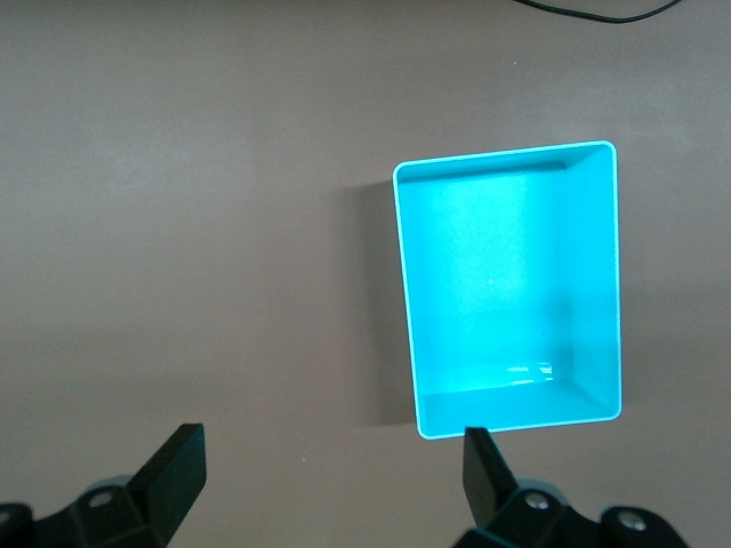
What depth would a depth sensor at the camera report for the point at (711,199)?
58.1 cm
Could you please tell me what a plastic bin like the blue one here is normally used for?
Holding or storing small items
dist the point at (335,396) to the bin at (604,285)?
37.5 cm
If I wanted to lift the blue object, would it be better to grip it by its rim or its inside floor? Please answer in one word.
Rim
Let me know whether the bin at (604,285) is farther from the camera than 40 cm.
yes
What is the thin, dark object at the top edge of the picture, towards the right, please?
It looks like a black cable or cord.
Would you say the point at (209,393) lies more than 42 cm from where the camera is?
yes
